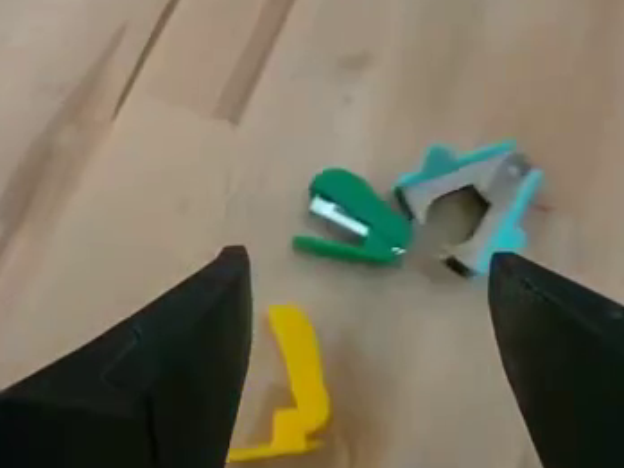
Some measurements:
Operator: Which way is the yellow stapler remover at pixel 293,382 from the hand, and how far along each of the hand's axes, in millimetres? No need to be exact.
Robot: left 20 millimetres, down 87 millimetres, forward 75 millimetres
